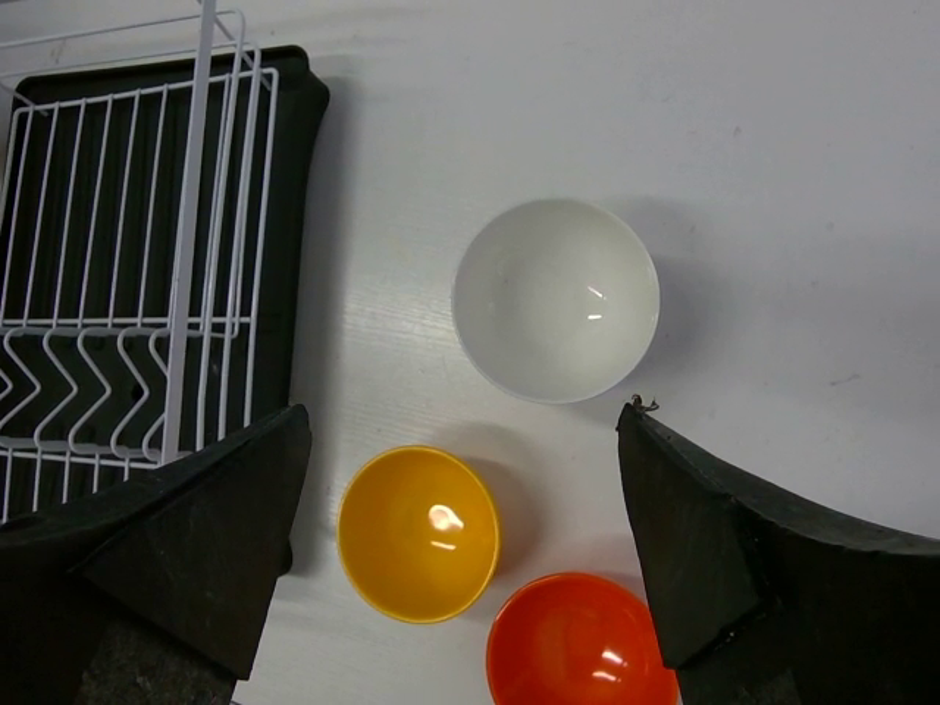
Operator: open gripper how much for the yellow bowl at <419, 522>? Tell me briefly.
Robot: Approximately 10.7 centimeters.
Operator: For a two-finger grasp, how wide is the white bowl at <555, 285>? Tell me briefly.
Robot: It measures about 11.8 centimeters.
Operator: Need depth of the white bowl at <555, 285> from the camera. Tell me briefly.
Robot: I'd estimate 38.2 centimeters.
